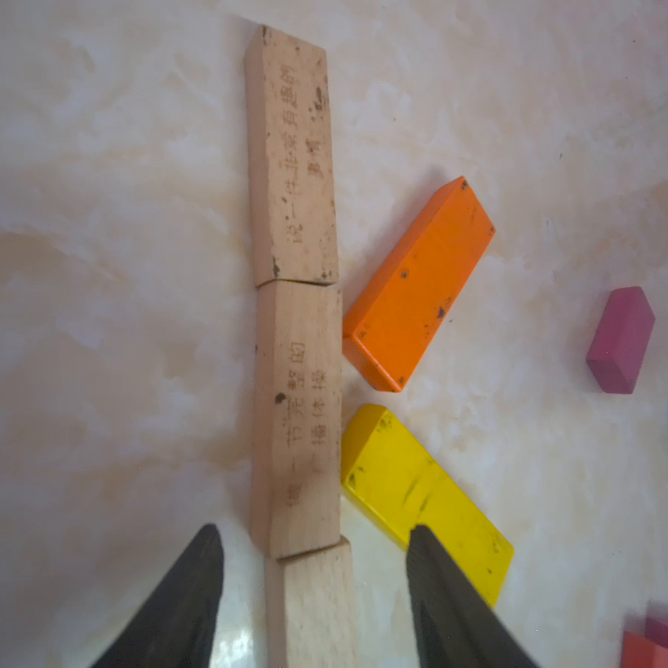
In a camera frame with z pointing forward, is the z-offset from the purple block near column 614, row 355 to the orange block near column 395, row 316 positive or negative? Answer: Negative
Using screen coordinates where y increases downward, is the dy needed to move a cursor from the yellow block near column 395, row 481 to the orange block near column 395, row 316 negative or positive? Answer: Negative
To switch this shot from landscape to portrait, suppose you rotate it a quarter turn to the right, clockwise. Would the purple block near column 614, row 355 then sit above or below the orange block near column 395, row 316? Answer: Below
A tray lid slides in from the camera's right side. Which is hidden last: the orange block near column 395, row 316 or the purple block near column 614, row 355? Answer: The orange block
